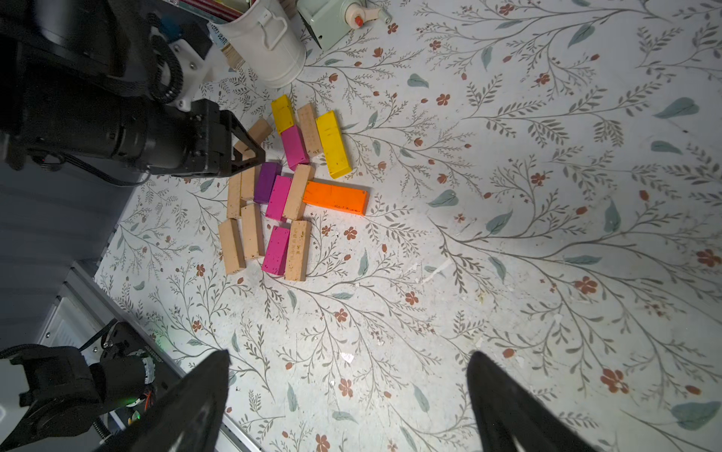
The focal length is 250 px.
farthest of the point at (579, 88) and the point at (216, 309): point at (216, 309)
distance from camera to the point at (512, 248) (mm): 268
shallower of the point at (455, 99) and the point at (171, 368): point at (455, 99)
the point at (337, 77) camera range (mm): 393
Euclidean distance the point at (257, 280) to the point at (171, 368) (mm): 186
the point at (257, 280) distance from viewpoint (mm): 366
measured distance the point at (216, 309) to the point at (512, 248) (mm): 399
